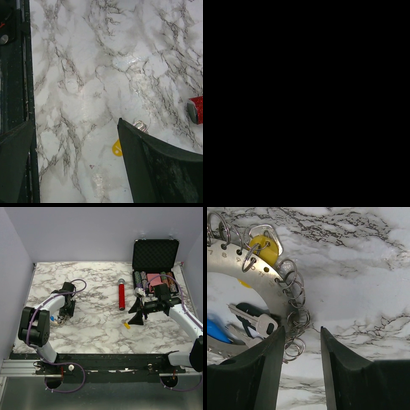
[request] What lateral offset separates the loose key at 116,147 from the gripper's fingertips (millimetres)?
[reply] 67 mm right.
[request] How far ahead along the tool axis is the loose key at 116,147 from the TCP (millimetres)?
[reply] 41 mm.
